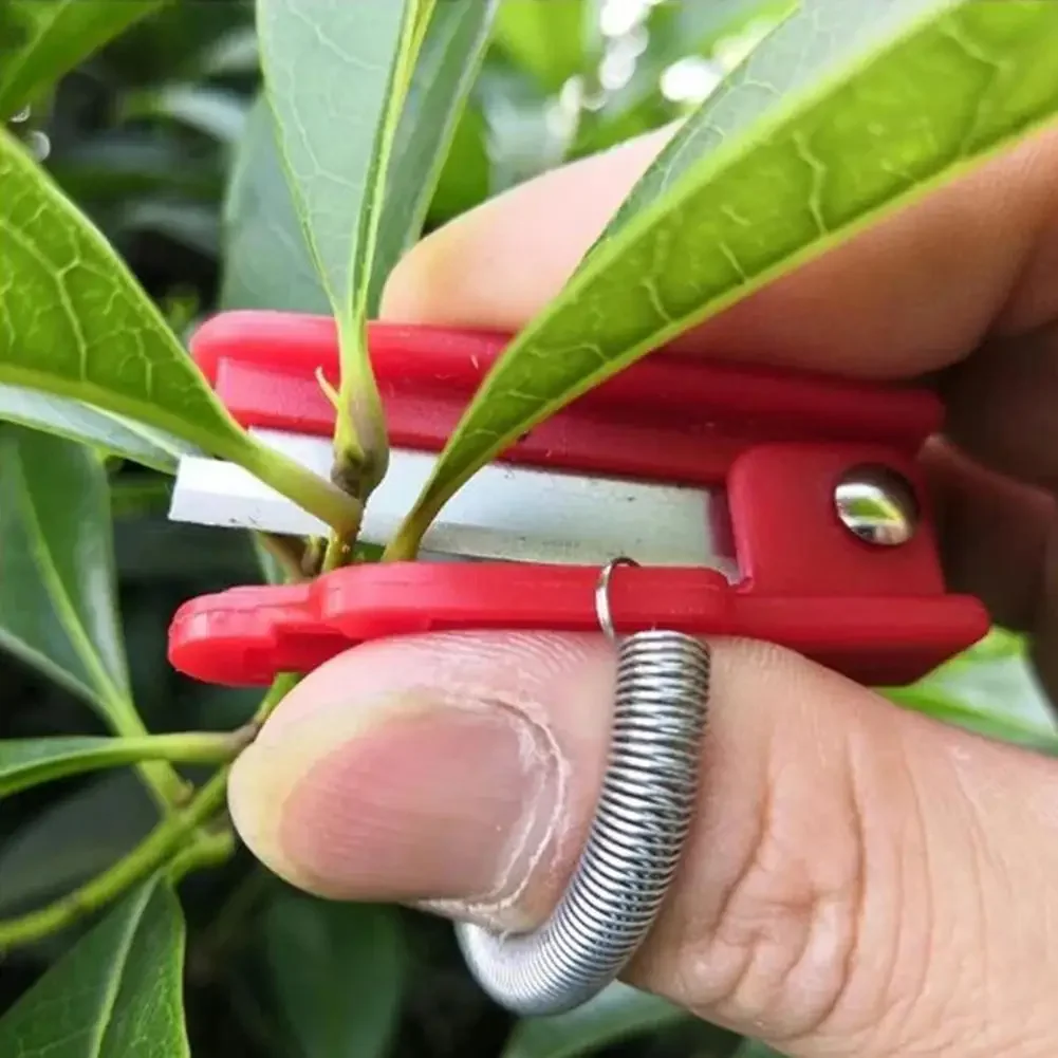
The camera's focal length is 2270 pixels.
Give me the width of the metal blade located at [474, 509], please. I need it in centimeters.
0.6cm
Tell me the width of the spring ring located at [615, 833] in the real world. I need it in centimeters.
0.6cm
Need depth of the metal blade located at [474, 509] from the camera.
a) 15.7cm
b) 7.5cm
a)
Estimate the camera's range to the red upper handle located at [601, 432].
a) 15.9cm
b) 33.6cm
a)
